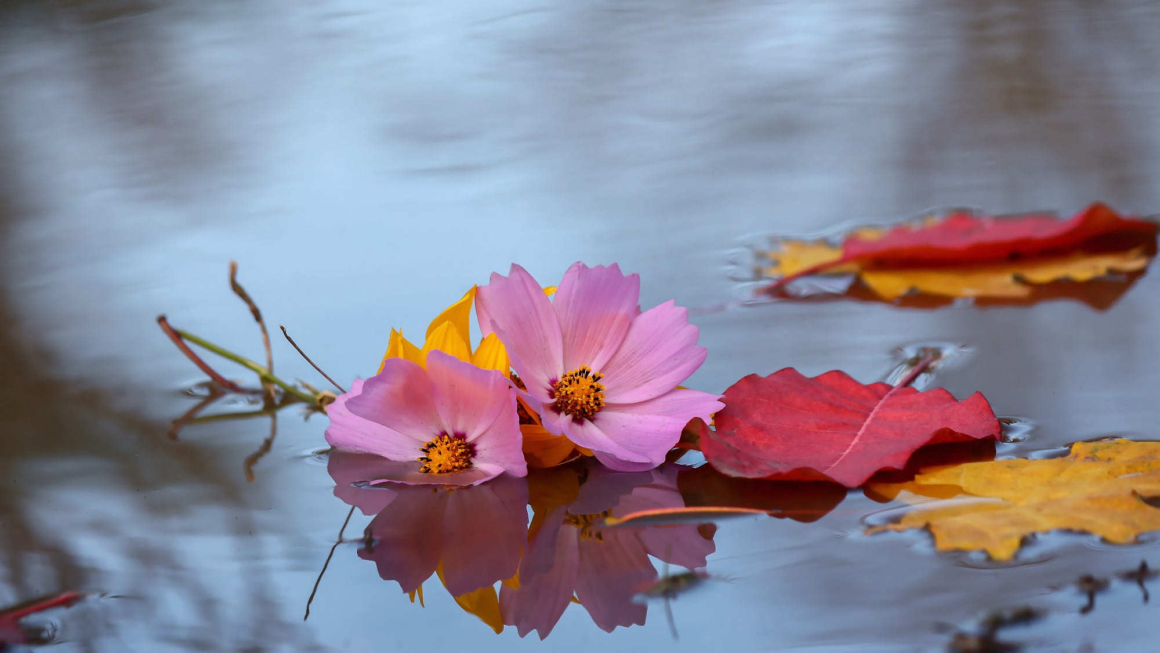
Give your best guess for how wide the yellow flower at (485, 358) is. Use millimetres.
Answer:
Roughly 55 millimetres.
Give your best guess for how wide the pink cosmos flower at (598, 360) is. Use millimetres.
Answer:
Roughly 68 millimetres.
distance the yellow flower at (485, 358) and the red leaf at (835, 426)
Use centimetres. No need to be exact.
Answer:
Looks like 10 centimetres.
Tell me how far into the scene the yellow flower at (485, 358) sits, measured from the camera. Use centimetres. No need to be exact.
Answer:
The camera is 42 centimetres from the yellow flower at (485, 358).
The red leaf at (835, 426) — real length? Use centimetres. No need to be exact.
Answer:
I make the red leaf at (835, 426) about 8 centimetres.
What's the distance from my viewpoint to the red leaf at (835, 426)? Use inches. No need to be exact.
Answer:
Maybe 17 inches.
